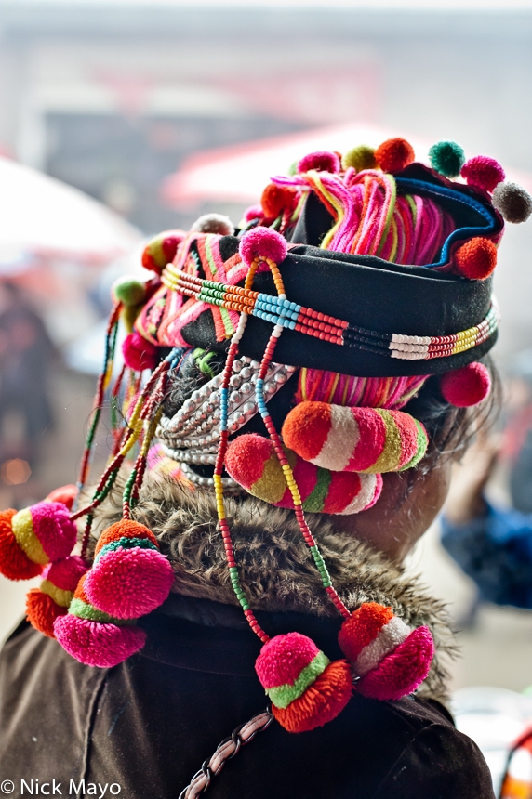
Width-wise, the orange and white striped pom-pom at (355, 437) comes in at 1.5 inches.
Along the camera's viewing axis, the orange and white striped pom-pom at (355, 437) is 17.4 inches out.
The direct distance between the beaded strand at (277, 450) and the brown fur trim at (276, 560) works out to 3.1 inches.
